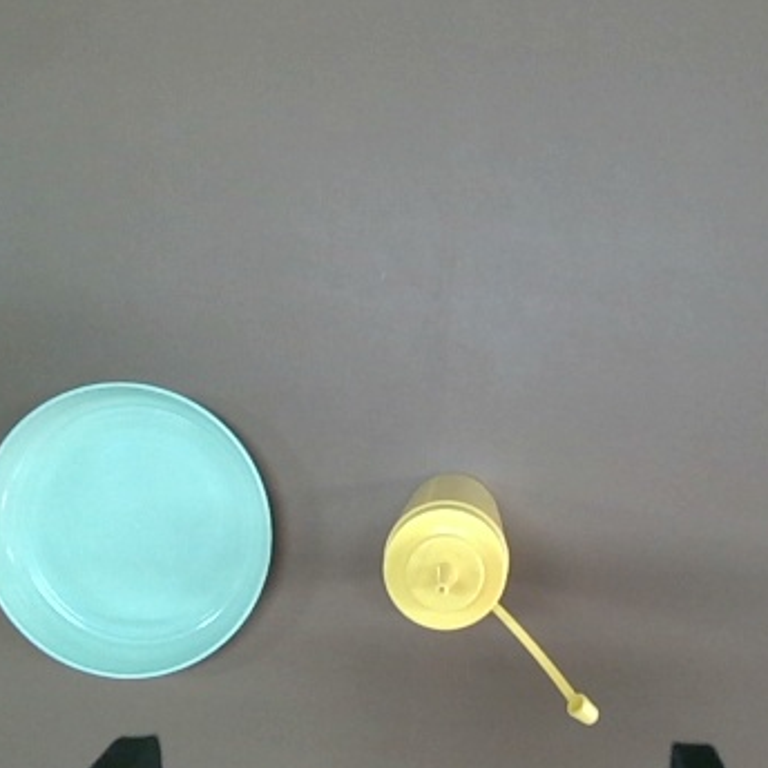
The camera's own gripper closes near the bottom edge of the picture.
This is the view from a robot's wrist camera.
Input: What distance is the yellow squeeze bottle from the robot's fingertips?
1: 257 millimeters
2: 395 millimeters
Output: 1
